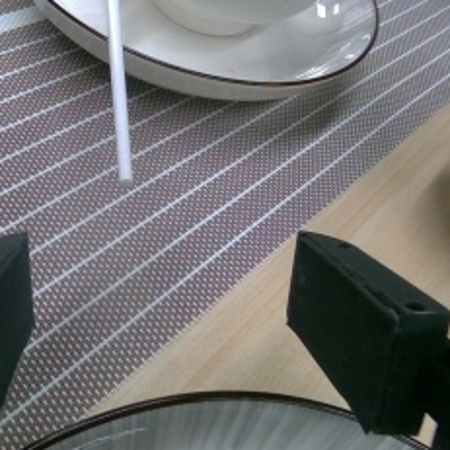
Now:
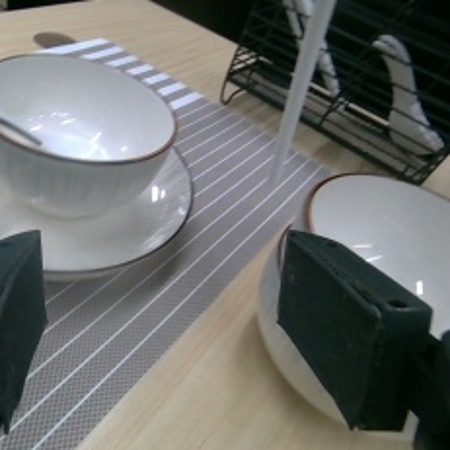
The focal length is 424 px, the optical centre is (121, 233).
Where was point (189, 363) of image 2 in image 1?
[356, 222]
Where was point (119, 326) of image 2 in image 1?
[271, 168]
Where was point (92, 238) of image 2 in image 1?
[239, 63]
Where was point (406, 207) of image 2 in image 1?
out of view
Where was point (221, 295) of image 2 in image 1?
[391, 152]
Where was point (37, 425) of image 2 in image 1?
[180, 261]
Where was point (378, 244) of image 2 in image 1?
out of view
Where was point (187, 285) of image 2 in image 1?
[351, 135]
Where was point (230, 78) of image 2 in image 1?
out of view
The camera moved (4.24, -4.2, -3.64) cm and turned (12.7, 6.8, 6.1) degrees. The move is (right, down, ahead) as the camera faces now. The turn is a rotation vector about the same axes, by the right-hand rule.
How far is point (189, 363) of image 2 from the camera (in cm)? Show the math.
Same point in image 1: (356, 222)
Lens distortion: small
Without the rotation = (356, 222) rotated by (-12.7, -6.8, -6.1) degrees = (299, 293)
Shift in x = 299 − 189 = 110 px
Pixels from centre = 299 − 121 = 178 px
Depth = (focal length × move right − pixels from centre × move ahead) / shift = (424 × 4.24 − 178 × (-3.64)) / 110 = (1797.76 − (-647.92)) / 110 = 2445.68 / 110 = 22.2 cm
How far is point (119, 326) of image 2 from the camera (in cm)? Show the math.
Same point in image 1: (271, 168)
Lens distortion: small
Without the rotation = (271, 168) rotated by (-12.7, -6.8, -6.1) degrees = (212, 251)
Shift in x = 212 − 119 = 93 px
Pixels from centre = 212 − 121 = 91 px
Depth = (focal length × move right − pixels from centre × move ahead) / shift = (424 × 4.24 − 91 × (-3.64)) / 93 = (1797.76 − (-331.24)) / 93 = 2129 / 93 = 22.9 cm
